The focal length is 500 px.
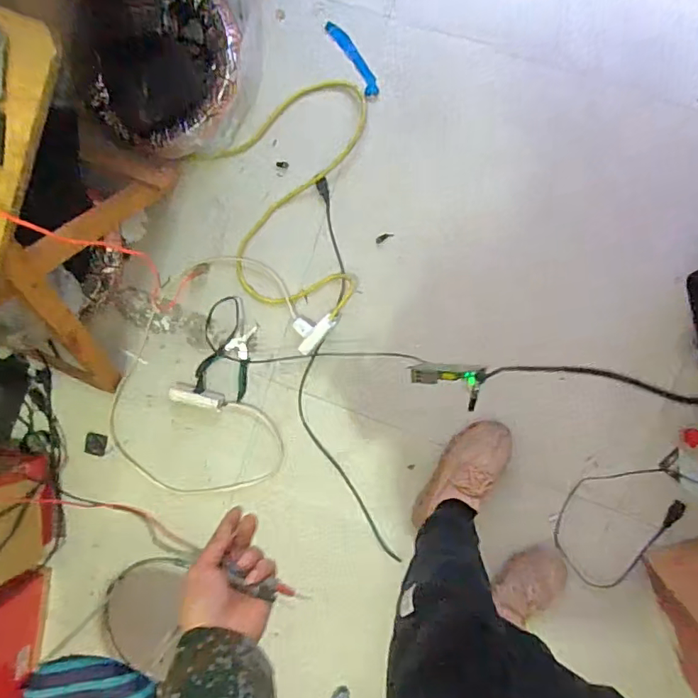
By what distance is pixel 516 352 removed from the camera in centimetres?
110.2

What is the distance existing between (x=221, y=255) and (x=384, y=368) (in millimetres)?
439

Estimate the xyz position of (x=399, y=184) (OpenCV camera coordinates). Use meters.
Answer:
(0.102, -0.335, 1.016)

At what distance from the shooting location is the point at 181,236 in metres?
1.092

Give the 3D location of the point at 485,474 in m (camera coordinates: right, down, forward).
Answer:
(0.283, 0.261, 1.036)

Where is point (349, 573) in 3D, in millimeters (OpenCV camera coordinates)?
(1, 516, 1151)

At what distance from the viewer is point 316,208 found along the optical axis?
1.065 metres

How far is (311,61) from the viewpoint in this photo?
101.0 centimetres

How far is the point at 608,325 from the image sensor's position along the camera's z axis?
105.3 cm

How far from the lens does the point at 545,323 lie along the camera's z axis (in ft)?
3.587

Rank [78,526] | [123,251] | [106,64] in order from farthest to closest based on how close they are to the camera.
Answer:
1. [78,526]
2. [123,251]
3. [106,64]

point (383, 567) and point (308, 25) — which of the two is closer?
point (308, 25)

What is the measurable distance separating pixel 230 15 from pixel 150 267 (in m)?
0.533

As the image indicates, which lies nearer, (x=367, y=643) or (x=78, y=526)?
(x=367, y=643)

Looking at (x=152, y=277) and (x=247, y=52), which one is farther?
(x=152, y=277)

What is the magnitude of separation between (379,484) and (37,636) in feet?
2.997

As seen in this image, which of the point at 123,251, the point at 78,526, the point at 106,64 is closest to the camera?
the point at 106,64

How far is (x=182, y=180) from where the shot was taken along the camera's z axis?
1061mm

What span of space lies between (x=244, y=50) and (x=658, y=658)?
1.503 metres

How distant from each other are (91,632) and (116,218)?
97.2 centimetres

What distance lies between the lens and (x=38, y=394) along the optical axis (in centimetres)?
118.2

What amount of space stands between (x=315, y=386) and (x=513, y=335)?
1.487ft

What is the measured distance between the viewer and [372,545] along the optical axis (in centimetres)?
113.5
